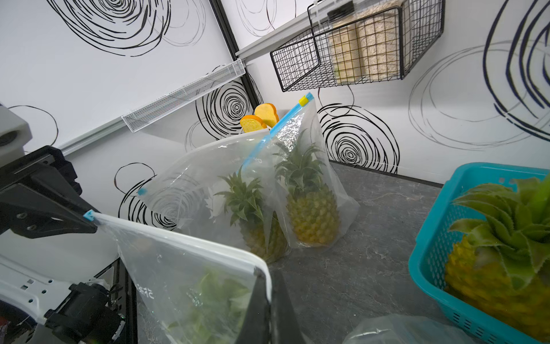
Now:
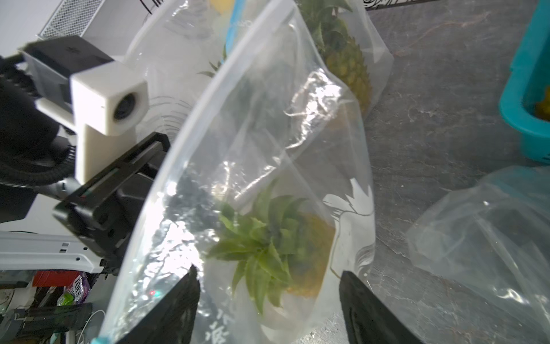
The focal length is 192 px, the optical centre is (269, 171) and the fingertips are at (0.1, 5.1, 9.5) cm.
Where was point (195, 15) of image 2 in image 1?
[230, 148]
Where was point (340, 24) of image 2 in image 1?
[315, 178]
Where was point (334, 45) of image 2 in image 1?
[312, 187]
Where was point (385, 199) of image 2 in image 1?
[339, 324]
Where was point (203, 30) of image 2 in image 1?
[233, 156]
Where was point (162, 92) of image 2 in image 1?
[192, 177]
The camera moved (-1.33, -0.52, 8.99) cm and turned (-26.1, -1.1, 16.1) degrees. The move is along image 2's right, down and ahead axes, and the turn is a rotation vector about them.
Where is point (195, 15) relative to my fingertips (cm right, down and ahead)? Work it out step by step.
Match in image 1: (230, 148)
Lens distortion: small, but non-square pixels can throw off triangulation
Depth ≈ 19.5 cm
Right of the camera ≈ -7.6 cm
Down from the camera ≈ -14.7 cm
Offset = (right, down, depth) - fingertips = (-7.6, -14.7, 19.5) - (0.1, 5.1, 9.5) = (-7.7, -19.8, 10.0) cm
Is that point where the fingertips would close? no
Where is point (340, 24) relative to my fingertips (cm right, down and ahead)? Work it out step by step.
Match in image 1: (315, 178)
Lens distortion: small, but non-square pixels can throw off triangulation
Depth ≈ 22.6 cm
Right of the camera ≈ 8.3 cm
Down from the camera ≈ -16.1 cm
Offset = (right, down, depth) - fingertips = (8.3, -16.1, 22.6) - (0.1, 5.1, 9.5) = (8.2, -21.2, 13.1) cm
Is that point where the fingertips would close? no
